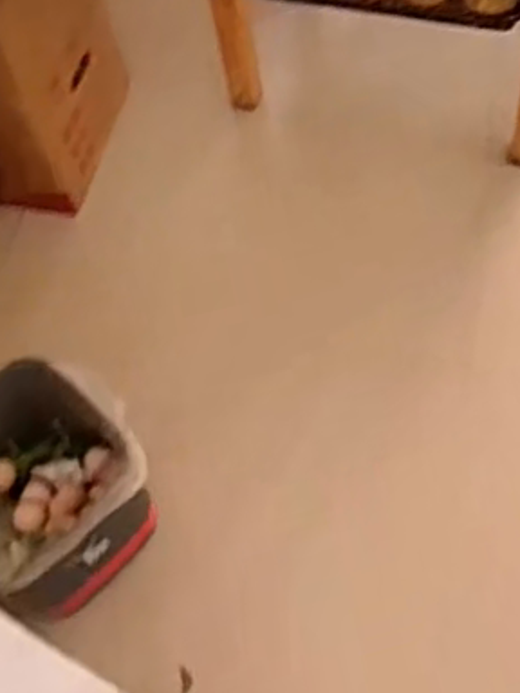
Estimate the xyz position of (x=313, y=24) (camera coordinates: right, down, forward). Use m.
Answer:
(0.095, -0.582, 1.821)

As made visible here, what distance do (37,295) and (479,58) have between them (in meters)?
0.885

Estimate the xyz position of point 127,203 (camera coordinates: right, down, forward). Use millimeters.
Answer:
(-224, -247, 1775)

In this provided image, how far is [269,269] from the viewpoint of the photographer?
1.861 meters

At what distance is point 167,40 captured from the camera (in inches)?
69.18

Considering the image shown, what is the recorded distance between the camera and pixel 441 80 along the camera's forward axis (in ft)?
6.112

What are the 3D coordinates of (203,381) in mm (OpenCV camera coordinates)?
(-92, 53, 1758)

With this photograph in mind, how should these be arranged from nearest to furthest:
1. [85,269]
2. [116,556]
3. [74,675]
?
[74,675] → [116,556] → [85,269]

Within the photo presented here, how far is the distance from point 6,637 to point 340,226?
3.652ft

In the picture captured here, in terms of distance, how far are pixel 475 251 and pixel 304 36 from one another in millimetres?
502

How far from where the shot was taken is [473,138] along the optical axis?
1.880m

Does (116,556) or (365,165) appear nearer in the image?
(116,556)

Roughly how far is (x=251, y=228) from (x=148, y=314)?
9.54 inches

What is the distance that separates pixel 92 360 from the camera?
5.702 feet

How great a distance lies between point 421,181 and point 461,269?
0.595 ft

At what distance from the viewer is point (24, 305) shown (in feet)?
5.614

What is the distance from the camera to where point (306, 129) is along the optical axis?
1.862m

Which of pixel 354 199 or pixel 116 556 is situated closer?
pixel 116 556

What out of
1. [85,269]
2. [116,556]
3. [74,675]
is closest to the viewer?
[74,675]

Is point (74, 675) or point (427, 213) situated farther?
point (427, 213)

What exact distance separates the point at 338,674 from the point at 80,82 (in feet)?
3.277

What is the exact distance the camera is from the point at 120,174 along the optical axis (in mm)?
1769

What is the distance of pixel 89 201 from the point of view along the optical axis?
1.745m
